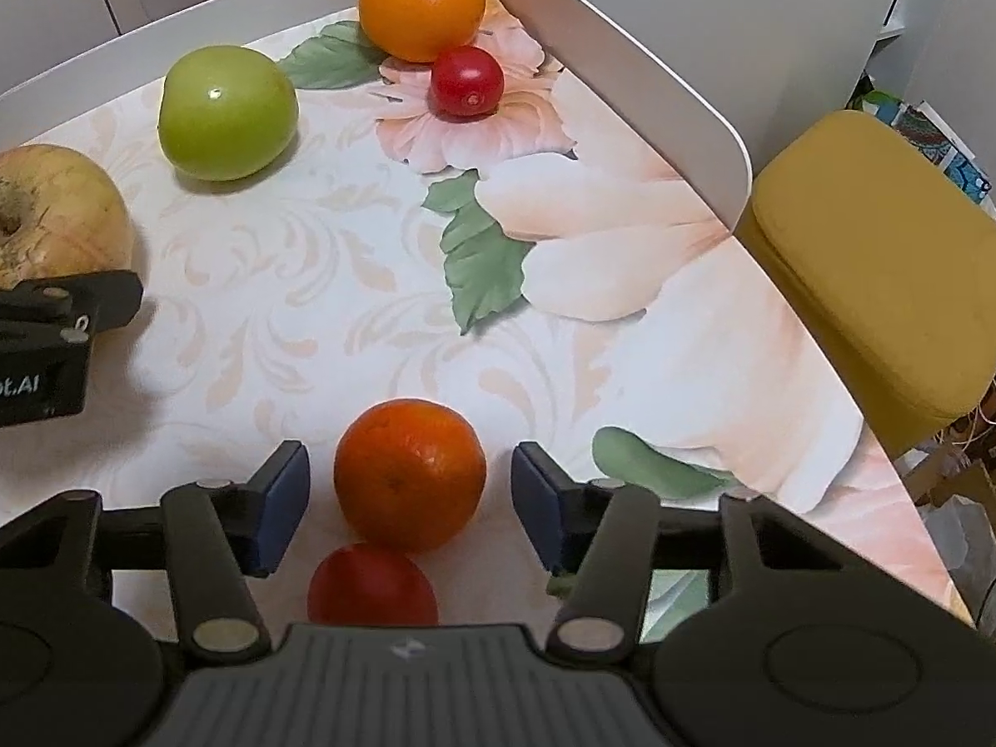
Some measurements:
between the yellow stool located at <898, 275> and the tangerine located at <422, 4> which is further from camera yellow stool
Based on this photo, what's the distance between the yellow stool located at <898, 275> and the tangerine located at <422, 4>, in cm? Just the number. 65
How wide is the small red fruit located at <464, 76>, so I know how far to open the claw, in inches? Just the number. 1
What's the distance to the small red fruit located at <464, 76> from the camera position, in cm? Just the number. 23
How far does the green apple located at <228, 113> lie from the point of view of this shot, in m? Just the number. 0.21
